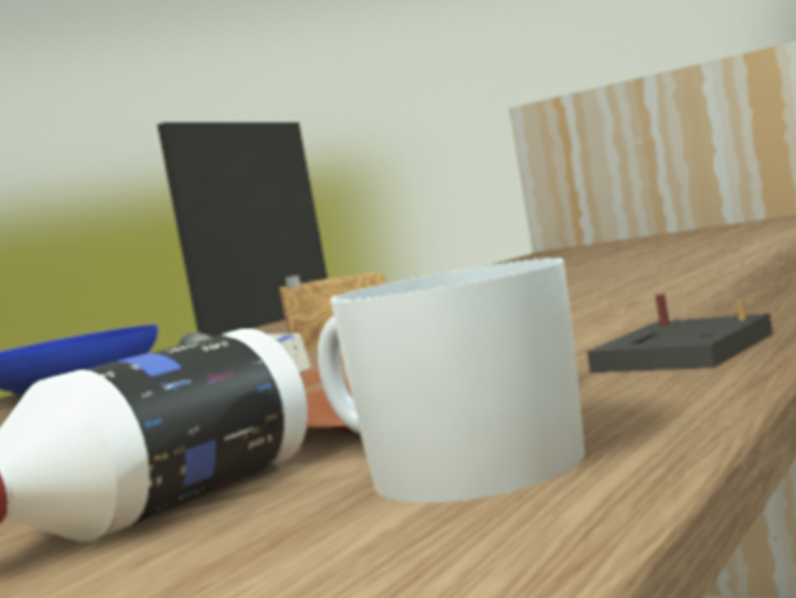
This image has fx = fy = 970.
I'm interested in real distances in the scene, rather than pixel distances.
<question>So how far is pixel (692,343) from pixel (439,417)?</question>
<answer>23 cm</answer>
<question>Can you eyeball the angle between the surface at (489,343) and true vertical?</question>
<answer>2°</answer>
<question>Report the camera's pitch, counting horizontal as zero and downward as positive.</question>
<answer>4°</answer>
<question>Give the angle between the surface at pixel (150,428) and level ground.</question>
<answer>76°</answer>
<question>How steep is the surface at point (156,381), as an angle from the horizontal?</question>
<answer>43°</answer>
